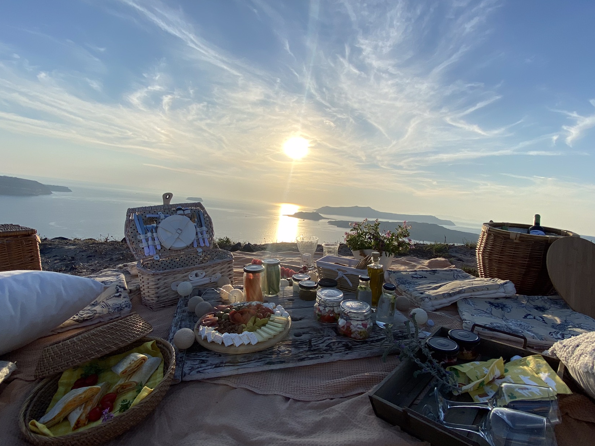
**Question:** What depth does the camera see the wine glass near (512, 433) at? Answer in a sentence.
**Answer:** Its depth is about 0.573 m.

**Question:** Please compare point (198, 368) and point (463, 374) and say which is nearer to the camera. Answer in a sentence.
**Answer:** It looks like point (463, 374) is nearer.

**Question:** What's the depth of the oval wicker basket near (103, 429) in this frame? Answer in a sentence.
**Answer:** I'd estimate 0.651 m.

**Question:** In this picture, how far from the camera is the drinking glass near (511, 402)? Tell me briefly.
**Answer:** 0.625 m, roughly.

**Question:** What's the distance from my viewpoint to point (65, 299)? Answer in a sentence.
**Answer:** That's 0.935 m.

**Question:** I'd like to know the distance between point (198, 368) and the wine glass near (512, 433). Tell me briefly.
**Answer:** Estimated: 0.616 m.

